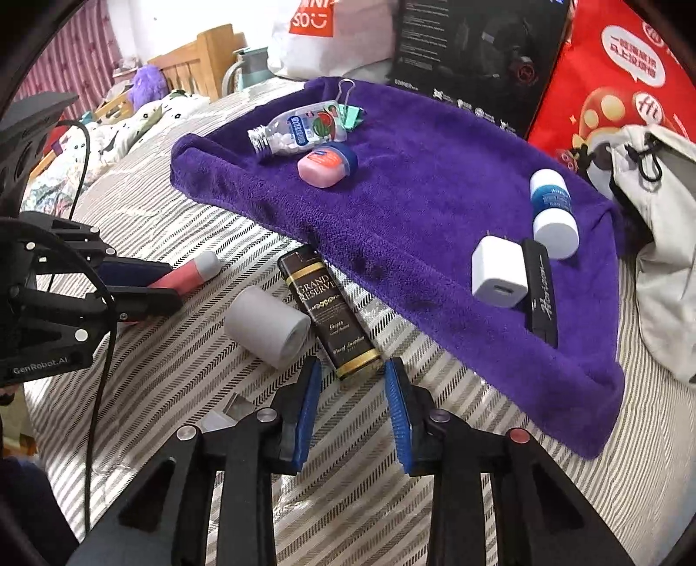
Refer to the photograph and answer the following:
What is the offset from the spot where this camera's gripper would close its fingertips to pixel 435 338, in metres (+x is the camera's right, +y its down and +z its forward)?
(0.041, -0.015, 0.001)

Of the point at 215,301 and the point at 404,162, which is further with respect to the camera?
the point at 404,162

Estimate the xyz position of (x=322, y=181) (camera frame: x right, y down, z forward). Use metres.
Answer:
(-0.021, -0.079, 0.173)

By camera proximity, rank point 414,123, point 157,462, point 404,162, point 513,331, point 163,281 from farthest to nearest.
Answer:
point 414,123 > point 404,162 > point 163,281 > point 513,331 > point 157,462

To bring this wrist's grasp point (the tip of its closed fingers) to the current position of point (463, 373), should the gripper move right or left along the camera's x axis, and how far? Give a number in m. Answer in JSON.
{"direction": "right", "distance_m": 0.055}

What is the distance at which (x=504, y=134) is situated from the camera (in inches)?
7.56

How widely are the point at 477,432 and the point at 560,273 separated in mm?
150

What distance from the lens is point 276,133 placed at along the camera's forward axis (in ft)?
0.59

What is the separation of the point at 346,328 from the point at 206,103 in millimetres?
1104

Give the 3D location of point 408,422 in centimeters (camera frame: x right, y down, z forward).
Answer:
(1.7, 4.0, 7.7)

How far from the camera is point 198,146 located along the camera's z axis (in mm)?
166

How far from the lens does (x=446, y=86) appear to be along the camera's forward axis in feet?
0.83

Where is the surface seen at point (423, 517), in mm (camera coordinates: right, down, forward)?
(33, 103, 90)

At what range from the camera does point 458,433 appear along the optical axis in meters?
0.07

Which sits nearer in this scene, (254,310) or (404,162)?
(254,310)

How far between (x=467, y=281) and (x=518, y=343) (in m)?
0.06

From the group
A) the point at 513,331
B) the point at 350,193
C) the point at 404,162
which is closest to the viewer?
the point at 513,331

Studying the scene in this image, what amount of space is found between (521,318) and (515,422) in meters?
0.06

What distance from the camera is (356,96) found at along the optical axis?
0.795ft

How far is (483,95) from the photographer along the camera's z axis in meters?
0.23

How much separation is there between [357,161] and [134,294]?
17.3 centimetres

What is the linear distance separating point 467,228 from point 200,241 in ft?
0.61

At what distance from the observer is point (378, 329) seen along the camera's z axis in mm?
137

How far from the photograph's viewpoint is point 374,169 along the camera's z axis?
0.19 m

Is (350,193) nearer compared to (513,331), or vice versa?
(513,331)

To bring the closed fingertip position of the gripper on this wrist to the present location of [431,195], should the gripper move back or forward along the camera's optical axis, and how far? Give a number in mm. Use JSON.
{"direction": "forward", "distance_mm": 52}

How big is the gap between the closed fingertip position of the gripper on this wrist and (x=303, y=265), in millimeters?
62
